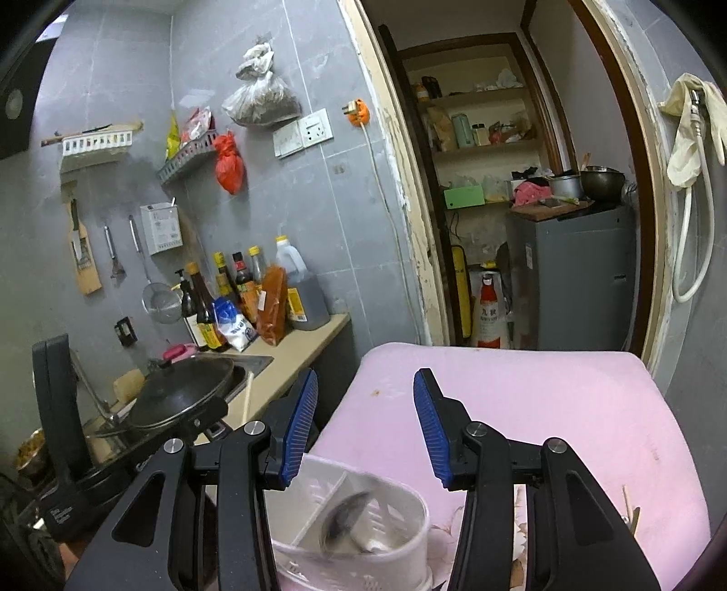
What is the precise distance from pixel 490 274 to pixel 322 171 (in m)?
1.282

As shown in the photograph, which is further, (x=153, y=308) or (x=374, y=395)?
(x=153, y=308)

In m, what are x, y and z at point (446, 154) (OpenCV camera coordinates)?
(0.580, -1.000, 1.625)

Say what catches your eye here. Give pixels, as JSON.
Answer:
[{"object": "white holder", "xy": [364, 523]}]

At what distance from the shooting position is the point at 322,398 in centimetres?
95.2

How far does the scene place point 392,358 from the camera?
0.470 meters

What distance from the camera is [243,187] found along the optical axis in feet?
2.423

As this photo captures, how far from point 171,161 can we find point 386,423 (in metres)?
0.944

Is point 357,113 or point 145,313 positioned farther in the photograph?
point 145,313

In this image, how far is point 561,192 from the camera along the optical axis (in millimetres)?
937

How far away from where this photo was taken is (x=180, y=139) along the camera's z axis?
674 mm

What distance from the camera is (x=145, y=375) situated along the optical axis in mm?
651

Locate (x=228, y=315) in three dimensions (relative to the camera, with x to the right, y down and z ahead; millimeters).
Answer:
(-372, 35, 724)

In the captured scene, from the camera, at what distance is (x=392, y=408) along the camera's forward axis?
36.1 cm

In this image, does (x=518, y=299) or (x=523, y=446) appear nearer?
(x=523, y=446)

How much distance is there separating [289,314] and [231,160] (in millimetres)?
471

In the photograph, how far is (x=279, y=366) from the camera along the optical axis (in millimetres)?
578

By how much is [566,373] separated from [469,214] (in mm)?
1574
